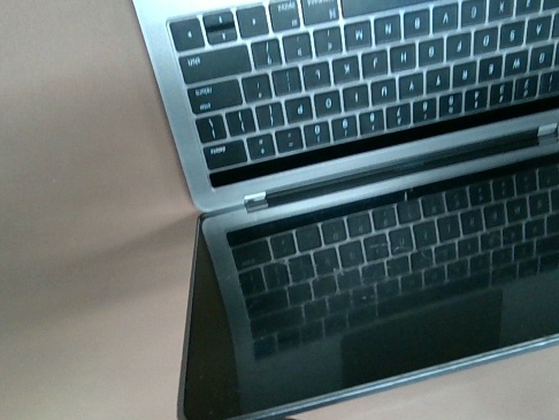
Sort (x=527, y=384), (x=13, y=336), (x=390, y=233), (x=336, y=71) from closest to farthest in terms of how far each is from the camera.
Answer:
(x=390, y=233) < (x=336, y=71) < (x=13, y=336) < (x=527, y=384)

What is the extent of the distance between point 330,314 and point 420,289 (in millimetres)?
39

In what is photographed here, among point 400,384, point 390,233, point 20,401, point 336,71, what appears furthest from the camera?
point 20,401

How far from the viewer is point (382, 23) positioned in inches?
10.85

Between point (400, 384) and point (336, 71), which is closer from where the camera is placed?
point (400, 384)

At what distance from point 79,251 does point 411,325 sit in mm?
235

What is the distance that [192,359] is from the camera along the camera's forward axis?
0.516ft

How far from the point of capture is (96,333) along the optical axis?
1.105ft

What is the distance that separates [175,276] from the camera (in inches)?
12.92

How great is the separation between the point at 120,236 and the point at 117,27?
133 millimetres

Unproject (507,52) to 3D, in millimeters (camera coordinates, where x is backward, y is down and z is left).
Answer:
(-299, -105, -152)

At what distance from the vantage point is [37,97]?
0.26m

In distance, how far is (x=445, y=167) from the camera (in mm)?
311

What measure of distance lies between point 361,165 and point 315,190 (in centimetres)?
3.7

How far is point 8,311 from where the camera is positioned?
12.38 inches

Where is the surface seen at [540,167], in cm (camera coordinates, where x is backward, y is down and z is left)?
(-28.1, -2.7, -16.5)

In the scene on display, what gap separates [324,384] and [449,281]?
77 millimetres

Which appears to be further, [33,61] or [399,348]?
[33,61]

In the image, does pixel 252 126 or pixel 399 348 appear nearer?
pixel 399 348

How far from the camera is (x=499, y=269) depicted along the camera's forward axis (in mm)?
184

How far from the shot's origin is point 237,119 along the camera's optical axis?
28.4 centimetres

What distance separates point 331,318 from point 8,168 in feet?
0.73

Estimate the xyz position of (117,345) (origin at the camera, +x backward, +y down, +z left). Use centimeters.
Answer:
(-34.6, 10.7, 12.7)
